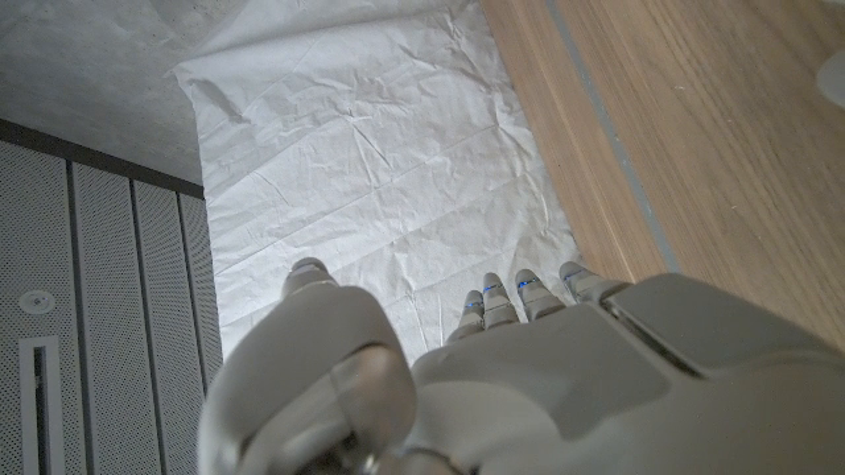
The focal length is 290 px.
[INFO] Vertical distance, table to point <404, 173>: 0.271 m
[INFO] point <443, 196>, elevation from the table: 0.205 m
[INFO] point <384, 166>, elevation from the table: 0.310 m
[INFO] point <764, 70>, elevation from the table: 0.000 m
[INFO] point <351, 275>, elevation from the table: 0.450 m
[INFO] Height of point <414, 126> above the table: 0.220 m
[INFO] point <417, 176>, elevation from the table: 0.246 m
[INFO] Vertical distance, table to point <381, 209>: 0.344 m
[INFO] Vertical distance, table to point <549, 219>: 0.028 m
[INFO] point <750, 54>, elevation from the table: 0.000 m
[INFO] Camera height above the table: 0.156 m
